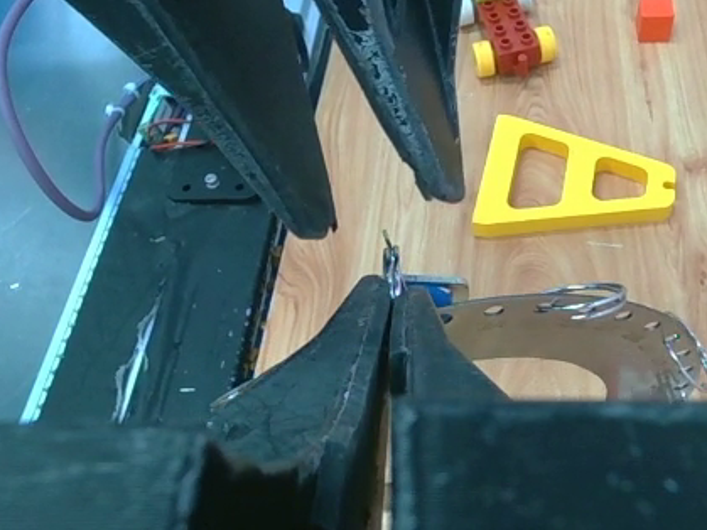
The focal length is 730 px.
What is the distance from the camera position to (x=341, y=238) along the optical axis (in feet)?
1.621

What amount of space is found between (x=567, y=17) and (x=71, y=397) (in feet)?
1.503

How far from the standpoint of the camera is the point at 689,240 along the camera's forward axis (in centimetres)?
43.9

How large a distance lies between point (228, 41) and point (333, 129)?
1.356ft

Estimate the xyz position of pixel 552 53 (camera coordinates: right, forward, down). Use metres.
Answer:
(0.152, 0.530, -0.161)

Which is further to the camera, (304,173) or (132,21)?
(304,173)

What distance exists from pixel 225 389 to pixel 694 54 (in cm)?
41.5

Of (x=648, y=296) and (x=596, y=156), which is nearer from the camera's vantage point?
(x=648, y=296)

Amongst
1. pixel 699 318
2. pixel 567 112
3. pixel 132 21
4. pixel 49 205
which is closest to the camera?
pixel 132 21

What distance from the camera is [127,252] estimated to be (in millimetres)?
519

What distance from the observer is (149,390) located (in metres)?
0.459

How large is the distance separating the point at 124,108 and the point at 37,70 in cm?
11.3

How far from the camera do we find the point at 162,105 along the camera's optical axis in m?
0.596

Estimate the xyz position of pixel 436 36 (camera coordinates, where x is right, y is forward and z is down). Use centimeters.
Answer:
(1.7, 14.8, -4.8)

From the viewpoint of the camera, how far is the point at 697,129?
0.482m

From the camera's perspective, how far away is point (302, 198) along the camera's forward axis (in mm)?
152

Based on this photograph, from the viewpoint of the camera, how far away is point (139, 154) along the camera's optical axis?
0.569 metres

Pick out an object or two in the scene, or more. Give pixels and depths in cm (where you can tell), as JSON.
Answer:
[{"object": "orange cube", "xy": [655, 17], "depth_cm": 51.9}, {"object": "keyring", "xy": [616, 296]}]
